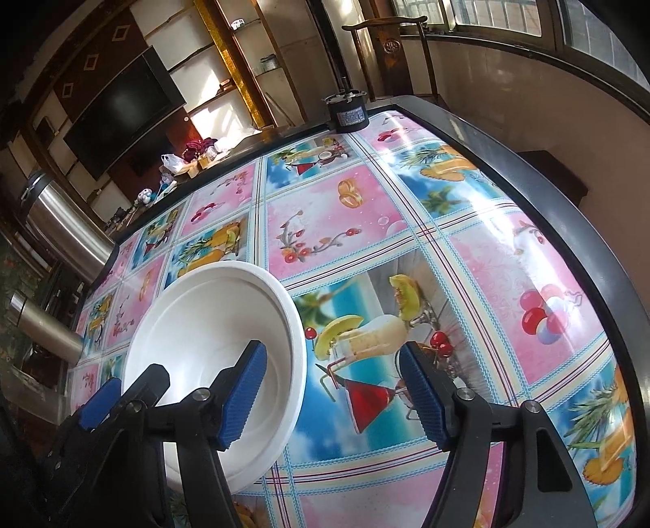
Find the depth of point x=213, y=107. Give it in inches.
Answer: 62.5
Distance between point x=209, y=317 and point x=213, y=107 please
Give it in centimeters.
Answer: 226.5
